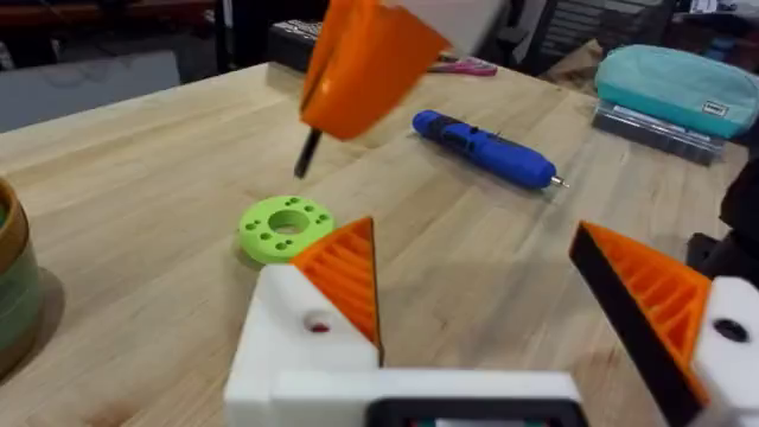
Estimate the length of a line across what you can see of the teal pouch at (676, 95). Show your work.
Real size ≈ 11.3 cm
Edge pixels: (668, 120), (690, 54)
Size in the image = √((690 − 668)² + (120 − 54)²) = 70 px
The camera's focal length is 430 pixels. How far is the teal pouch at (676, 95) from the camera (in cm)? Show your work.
Depth = focal length × real size ÷ size in the image = 430 × 11.3 ÷ 70 = 69.4 cm
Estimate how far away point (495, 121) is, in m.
0.71
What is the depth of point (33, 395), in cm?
27.2
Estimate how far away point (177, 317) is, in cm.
33.2
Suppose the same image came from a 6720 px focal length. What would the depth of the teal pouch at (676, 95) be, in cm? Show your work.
Depth = focal length × real size ÷ size in the image = 6720 × 11.3 ÷ 70 = 1084.8 cm
